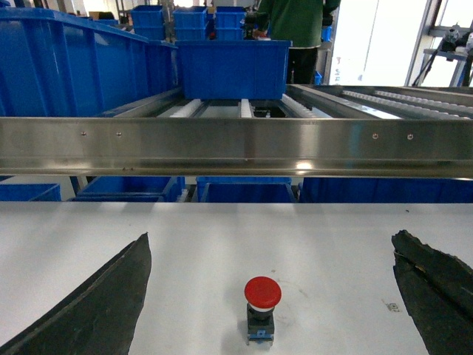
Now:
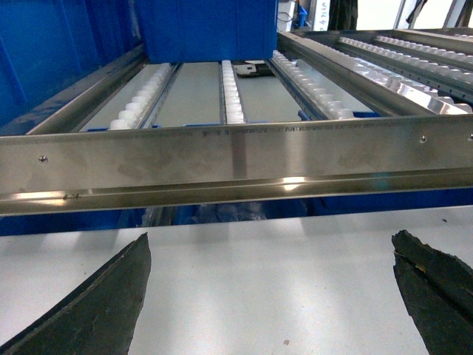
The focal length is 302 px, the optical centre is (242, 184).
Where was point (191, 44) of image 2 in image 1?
[218, 85]
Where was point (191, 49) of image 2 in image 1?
[218, 89]
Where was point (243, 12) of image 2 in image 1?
[260, 64]
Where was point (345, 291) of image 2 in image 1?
[321, 246]
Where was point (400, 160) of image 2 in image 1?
[360, 151]
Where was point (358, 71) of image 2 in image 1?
[343, 103]
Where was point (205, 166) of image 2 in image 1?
[224, 146]
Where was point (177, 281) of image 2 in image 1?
[197, 233]
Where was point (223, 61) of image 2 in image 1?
[242, 99]
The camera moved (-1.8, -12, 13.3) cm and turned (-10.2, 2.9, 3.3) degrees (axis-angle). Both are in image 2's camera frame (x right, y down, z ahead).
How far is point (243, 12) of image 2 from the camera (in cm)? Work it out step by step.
Match in image 1: (260, 64)
Lens distortion: small
With the camera's turn undone = (260, 64) rotated by (10.2, -2.9, -3.3) degrees = (236, -4)
Parallax in y = -4 − 12 = -16 px
Pixels from centre = -4 − 184 = -188 px
Depth = (focal length × move down − pixels from centre × move ahead) ÷ parallax = (302 × (-12) − (-188) × 13.3) ÷ (-16) = (-3624 − (-2500.4)) ÷ (-16) = -1123.6 ÷ (-16) = 70.2 cm
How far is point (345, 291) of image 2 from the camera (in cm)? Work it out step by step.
Match in image 1: (321, 246)
Lens distortion: small
With the camera's turn undone = (321, 246) rotated by (10.2, -2.9, -3.3) degrees = (305, 187)
Parallax in y = 187 − 291 = -104 px
Pixels from centre = 187 − 184 = 3 px
Depth = (focal length × move down − pixels from centre × move ahead) ÷ parallax = (302 × (-12) − 3 × 13.3) ÷ (-104) = (-3624 − 39.9) ÷ (-104) = -3663.9 ÷ (-104) = 35.2 cm
